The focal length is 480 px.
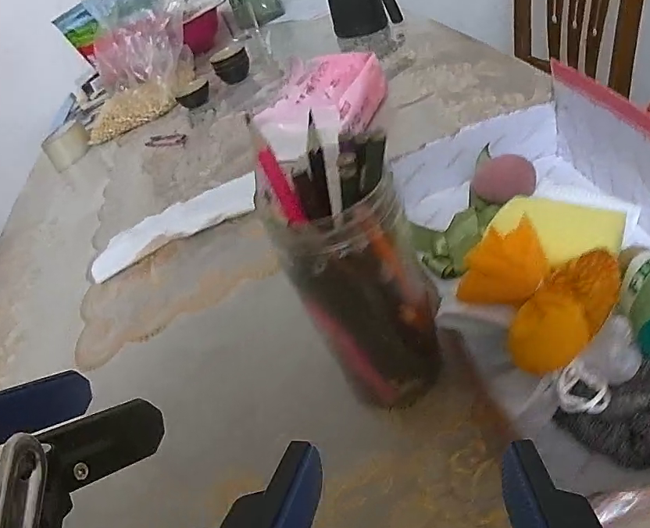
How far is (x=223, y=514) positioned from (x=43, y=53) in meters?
1.290

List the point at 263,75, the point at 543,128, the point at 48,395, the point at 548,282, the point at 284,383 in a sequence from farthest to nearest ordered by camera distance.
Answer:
the point at 263,75 > the point at 543,128 > the point at 284,383 > the point at 548,282 > the point at 48,395

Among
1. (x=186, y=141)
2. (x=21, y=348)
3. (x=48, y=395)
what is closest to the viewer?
(x=48, y=395)

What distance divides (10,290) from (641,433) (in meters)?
0.694

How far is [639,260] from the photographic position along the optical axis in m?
0.190

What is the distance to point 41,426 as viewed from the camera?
160mm

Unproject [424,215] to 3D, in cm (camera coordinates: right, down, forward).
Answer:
(7.6, -3.8, 36.6)

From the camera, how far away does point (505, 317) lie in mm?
199

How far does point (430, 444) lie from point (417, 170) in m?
0.209

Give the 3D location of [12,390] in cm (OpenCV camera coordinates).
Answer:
(-12.4, 4.3, 15.4)

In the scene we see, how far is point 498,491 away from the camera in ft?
0.684

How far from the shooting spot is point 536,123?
352 millimetres

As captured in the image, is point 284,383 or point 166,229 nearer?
point 284,383

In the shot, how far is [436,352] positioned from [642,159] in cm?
18.8

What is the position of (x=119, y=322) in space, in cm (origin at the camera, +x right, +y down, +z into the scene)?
(-19.0, 4.7, 40.9)

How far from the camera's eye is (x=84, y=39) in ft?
2.604

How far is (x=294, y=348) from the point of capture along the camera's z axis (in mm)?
318

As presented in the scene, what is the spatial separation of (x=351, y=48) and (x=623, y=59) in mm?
558

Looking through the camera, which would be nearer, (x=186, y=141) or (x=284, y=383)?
(x=284, y=383)

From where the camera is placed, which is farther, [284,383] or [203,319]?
[203,319]

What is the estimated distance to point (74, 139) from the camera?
2.604 feet

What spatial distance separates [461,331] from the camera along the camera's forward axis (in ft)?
0.710

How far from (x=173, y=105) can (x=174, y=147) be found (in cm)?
18.3
